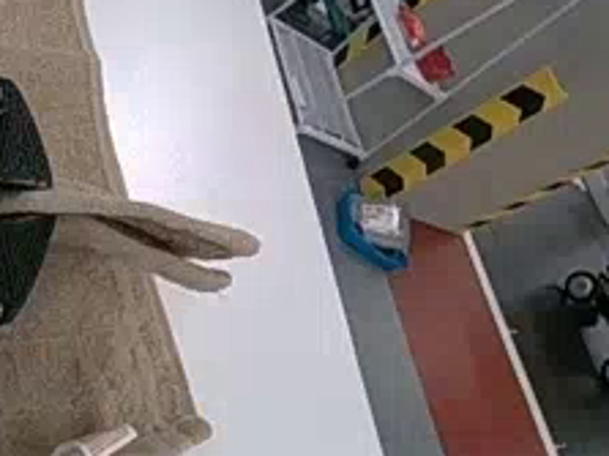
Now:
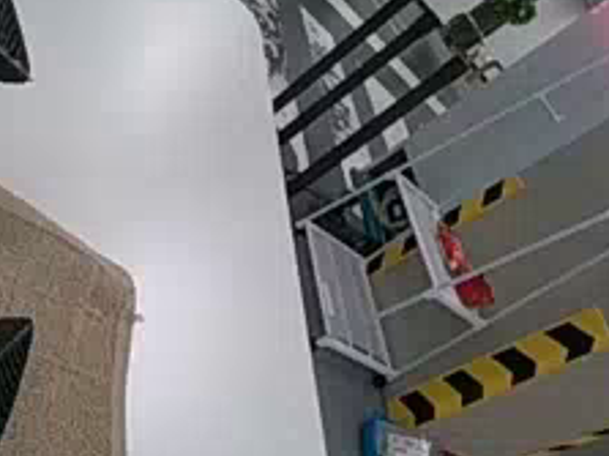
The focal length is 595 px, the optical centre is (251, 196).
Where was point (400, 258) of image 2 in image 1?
[364, 47]
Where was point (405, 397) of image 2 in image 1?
[376, 174]
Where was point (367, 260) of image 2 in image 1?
[333, 53]
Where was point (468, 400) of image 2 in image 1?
[432, 168]
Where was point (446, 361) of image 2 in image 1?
[411, 136]
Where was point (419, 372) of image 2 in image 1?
[387, 150]
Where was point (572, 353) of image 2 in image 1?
[525, 113]
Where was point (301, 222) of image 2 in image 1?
[265, 19]
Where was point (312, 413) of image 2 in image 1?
[278, 94]
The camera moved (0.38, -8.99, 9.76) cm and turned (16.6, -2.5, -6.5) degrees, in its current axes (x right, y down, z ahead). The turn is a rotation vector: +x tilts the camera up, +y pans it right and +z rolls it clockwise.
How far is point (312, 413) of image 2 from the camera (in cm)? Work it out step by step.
Same point in image 1: (278, 94)
Lens distortion: small
With the camera's turn undone = (278, 94) rotated by (-16.6, 2.5, 6.5) degrees = (305, 273)
Parallax in y = 273 − 413 = -140 px
Pixels from centre = 273 − 196 = 77 px
Depth = (focal length × move down − pixels from centre × move ahead) / parallax = (595 × (-8.99) − 77 × 9.76) / (-140) = (-5349.05 − 751.52) / (-140) = -6100.57 / (-140) = 43.6 cm
